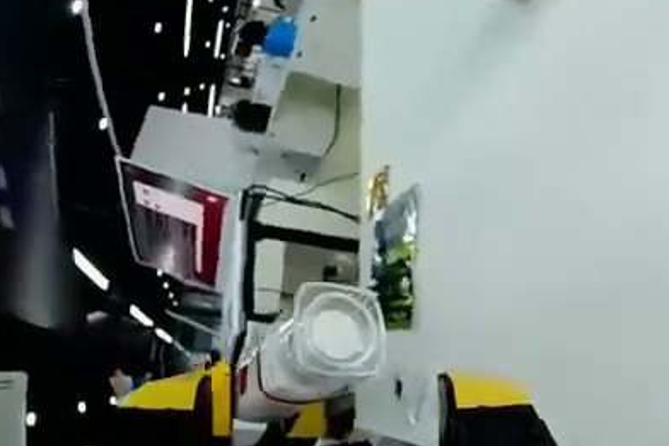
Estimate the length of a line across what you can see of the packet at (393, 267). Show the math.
True size ≈ 16.2 cm
Edges: (389, 328), (398, 195)
Apparent size = √((398 - 389)² + (328 - 195)²) = 133 px
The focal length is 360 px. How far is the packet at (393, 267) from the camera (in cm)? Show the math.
Depth = focal length · true size / apparent size = 360 · 16.2 / 133 = 43.8 cm
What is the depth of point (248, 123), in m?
3.713
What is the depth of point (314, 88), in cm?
387.0
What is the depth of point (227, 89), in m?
5.439
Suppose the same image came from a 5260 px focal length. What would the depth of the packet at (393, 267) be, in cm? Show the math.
Depth = focal length · true size / apparent size = 5260 · 16.2 / 133 = 640.7 cm
